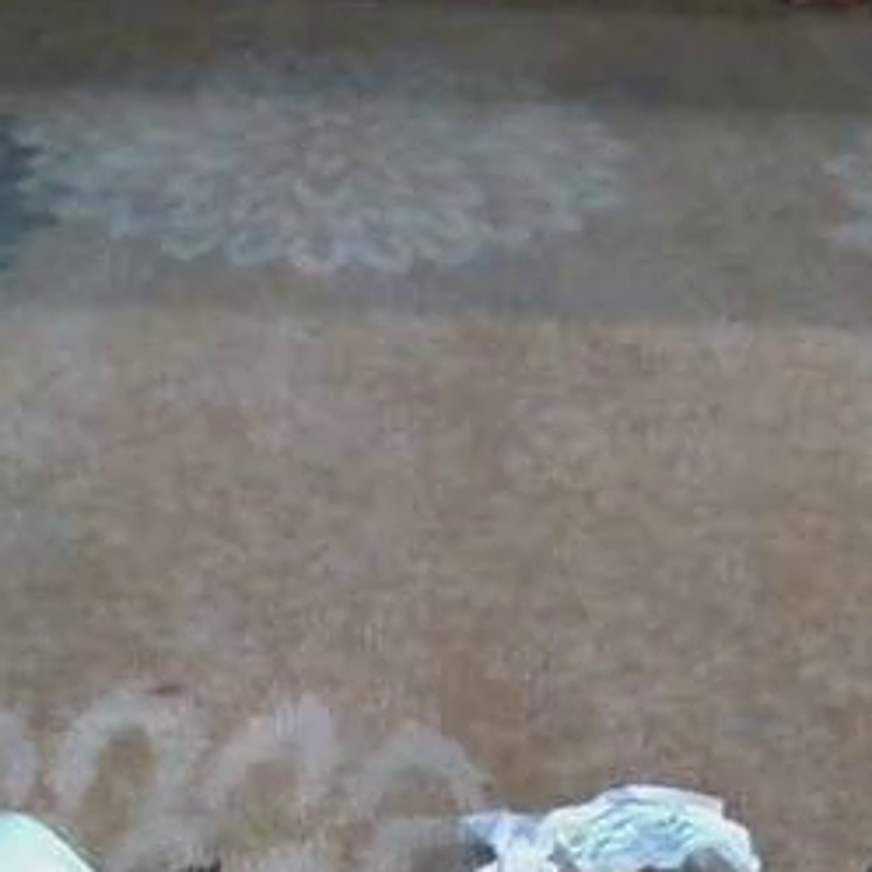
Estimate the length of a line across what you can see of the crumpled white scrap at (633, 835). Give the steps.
Physical span ~ 6.8 cm
Edge pixels: (484, 846), (743, 827)
Span in the image = sqrt((743 - 484)**2 + (846 - 827)**2) = 260 px
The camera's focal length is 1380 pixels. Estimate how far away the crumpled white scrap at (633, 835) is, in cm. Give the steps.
Depth = focal length * physical span / span in the image = 1380 * 6.8 / 260 = 36.1 cm
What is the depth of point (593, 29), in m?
0.98
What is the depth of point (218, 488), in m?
0.50
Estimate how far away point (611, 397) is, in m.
0.57
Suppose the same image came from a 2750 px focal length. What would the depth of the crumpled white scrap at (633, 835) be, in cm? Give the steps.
Depth = focal length * physical span / span in the image = 2750 * 6.8 / 260 = 71.9 cm
